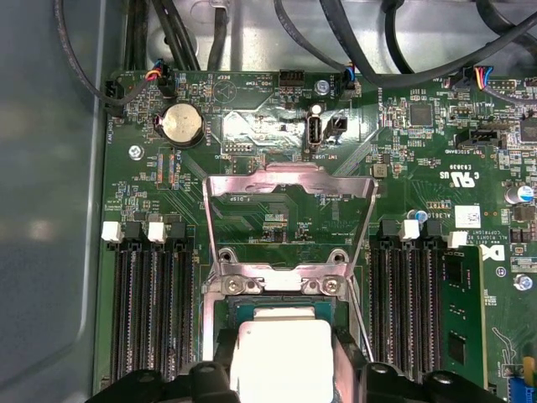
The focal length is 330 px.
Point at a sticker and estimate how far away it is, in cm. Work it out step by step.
Location: (466, 214)
Edge pixels: (455, 217), (480, 217)
Size in the image = 480 − 455 = 25 px
Real size ≈ 1.3 cm
Distance from the camera = focal length × real size ÷ size in the image = 330 × 1.3 ÷ 25 = 17.2 cm
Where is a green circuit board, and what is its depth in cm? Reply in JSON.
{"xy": [398, 138], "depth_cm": 17.1}
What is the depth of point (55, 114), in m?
0.133
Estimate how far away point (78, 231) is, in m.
0.150
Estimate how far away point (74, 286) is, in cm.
14.7
